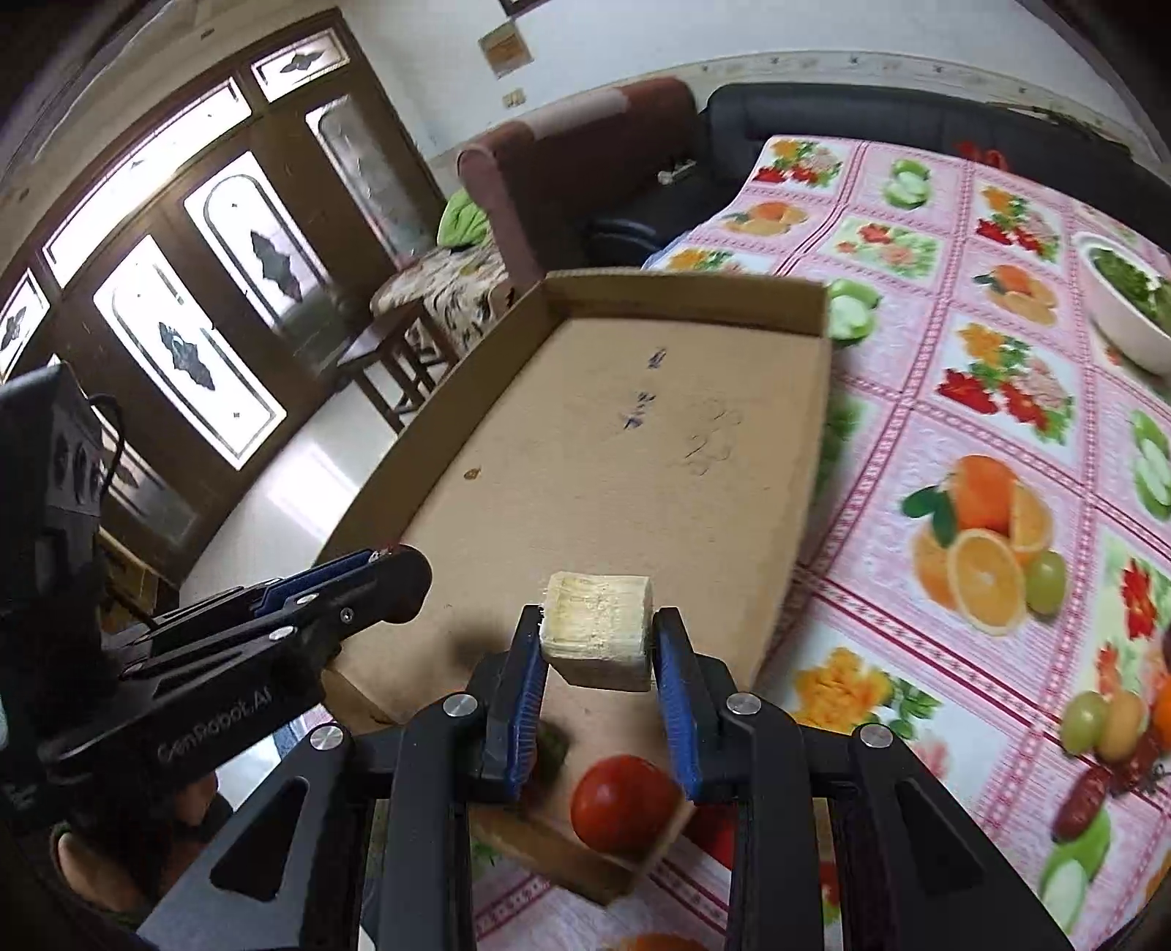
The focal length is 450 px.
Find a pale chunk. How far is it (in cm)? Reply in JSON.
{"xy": [596, 638], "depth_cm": 10.8}
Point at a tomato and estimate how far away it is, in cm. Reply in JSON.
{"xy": [623, 801], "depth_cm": 11.3}
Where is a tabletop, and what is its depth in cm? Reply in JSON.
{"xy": [953, 411], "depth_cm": 18.1}
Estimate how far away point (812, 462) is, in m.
0.152
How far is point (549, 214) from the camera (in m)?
1.110
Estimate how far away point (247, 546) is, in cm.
195.9
